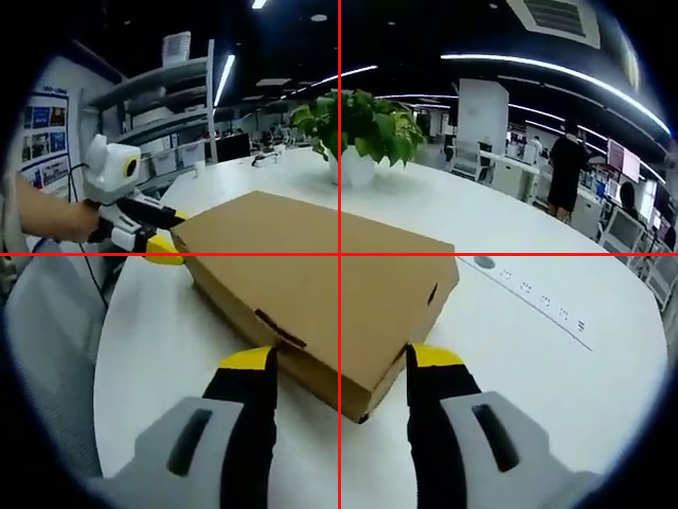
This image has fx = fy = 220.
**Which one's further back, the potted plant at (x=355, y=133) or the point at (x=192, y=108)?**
the point at (x=192, y=108)

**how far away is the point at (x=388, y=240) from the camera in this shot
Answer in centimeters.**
about 17.9 cm

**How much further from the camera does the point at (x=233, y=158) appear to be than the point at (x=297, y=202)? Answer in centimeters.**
about 207.5 cm

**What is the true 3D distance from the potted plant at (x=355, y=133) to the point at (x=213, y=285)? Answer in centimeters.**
about 50.3 cm

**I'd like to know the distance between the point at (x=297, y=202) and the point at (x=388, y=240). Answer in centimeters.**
about 12.9 cm

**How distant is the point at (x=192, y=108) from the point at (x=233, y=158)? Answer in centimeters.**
about 140.1 cm

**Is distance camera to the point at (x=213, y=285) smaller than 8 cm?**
nope

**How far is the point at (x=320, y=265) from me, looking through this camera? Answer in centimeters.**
about 15.6 cm

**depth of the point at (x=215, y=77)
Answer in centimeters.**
about 352.3 cm

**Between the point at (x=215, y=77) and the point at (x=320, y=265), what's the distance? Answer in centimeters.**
about 612.6 cm

